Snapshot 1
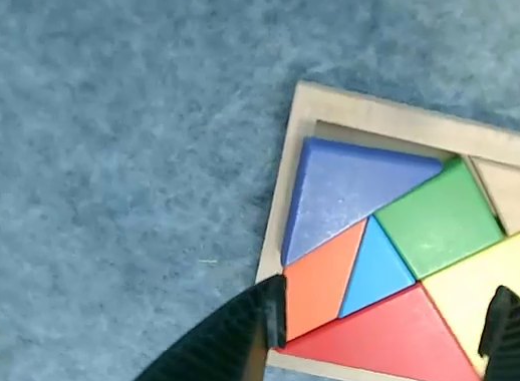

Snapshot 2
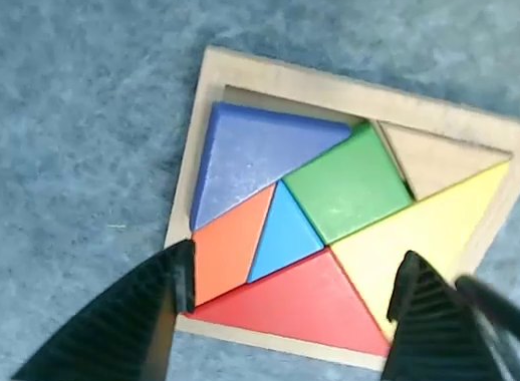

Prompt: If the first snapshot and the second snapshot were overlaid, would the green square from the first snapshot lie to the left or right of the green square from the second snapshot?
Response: right

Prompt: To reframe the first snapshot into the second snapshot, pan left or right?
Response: right

